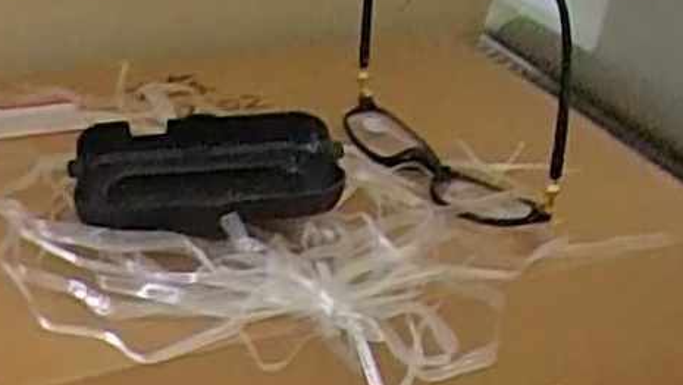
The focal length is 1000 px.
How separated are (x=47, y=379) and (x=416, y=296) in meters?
0.141

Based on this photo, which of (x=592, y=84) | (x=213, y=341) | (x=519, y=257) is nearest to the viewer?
(x=213, y=341)

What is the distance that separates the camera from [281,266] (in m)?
0.373

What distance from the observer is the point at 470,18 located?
0.765 meters

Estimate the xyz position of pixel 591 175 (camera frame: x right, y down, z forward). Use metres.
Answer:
(0.121, -0.008, 0.494)

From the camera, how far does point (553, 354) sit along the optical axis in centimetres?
42.8

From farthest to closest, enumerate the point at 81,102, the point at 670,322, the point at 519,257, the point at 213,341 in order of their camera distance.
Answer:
the point at 81,102
the point at 670,322
the point at 519,257
the point at 213,341

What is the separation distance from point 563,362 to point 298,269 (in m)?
0.129

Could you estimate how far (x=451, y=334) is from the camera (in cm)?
39.6

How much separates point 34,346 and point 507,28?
554mm

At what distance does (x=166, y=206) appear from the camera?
0.410 metres

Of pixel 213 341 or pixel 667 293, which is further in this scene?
pixel 667 293

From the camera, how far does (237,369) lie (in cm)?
35.9

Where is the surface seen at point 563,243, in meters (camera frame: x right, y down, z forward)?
(0.094, 0.022, 0.434)

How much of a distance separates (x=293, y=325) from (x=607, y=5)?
19.76 inches

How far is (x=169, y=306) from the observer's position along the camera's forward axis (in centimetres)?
36.5

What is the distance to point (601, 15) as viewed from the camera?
30.59 inches

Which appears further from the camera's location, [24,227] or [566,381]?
[566,381]

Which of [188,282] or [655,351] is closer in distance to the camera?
[188,282]

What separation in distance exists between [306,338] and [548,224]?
131mm

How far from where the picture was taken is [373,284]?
0.383 m

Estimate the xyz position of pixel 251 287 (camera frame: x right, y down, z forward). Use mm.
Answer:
(-33, 35, 367)

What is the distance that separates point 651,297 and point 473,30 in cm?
36.2
